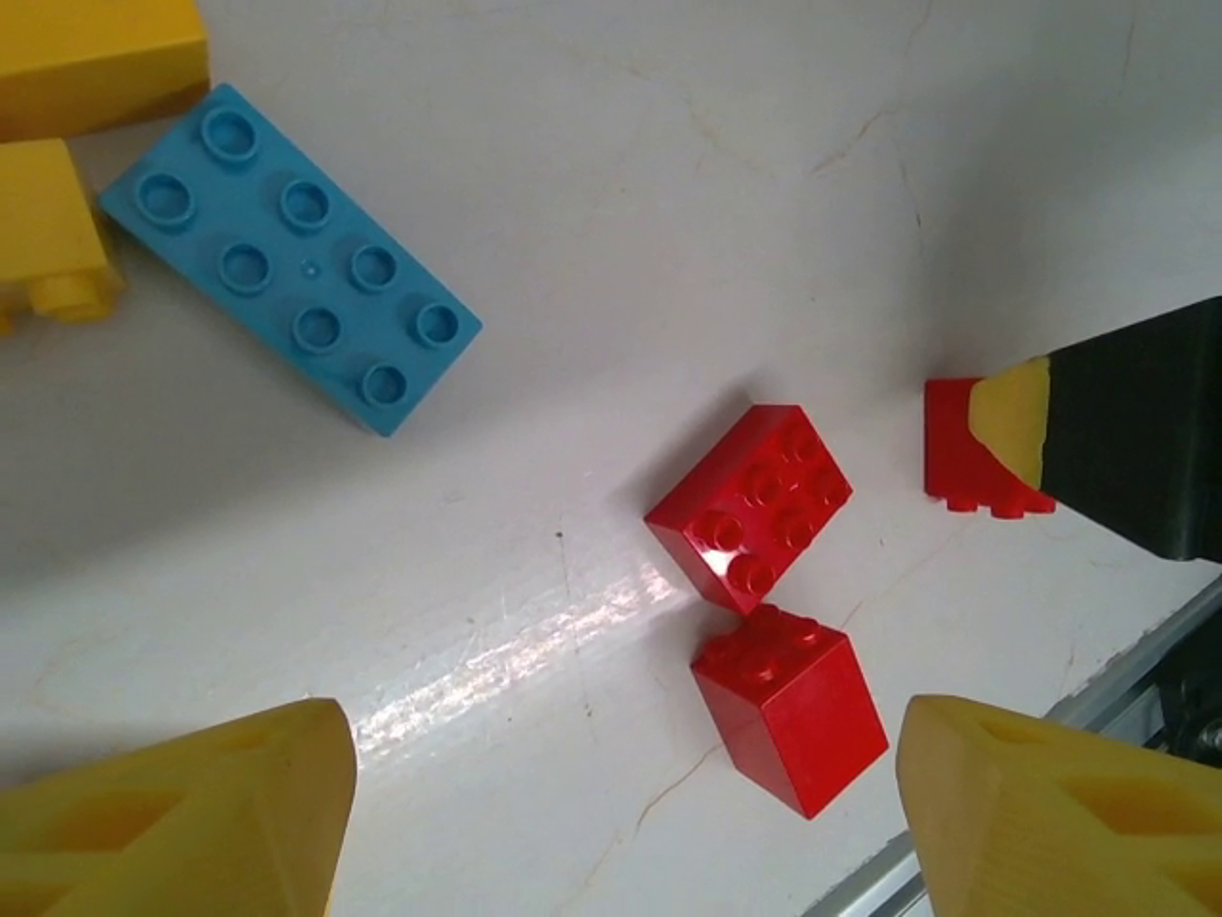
Moving the yellow lego at (86,65) toward the yellow brick at (62,276): up or down, as seen in the picture?
1: up 2: down
=> 2
Keeping the camera still, which direction would the yellow brick at (62,276) have to move to be centred left-to-right in the image? Pick left or right.
1: right 2: left
=> 1
Does the blue brick at (222,199) measure less than 2 centimeters in width?
1: Yes 2: No
=> 2
Camera directions only: what left/right, up/down and forward/back move takes the yellow lego at (86,65) to the blue brick at (222,199)? Use cm.
=> right by 1.2 centimeters / down by 1.5 centimeters / forward by 1.8 centimeters
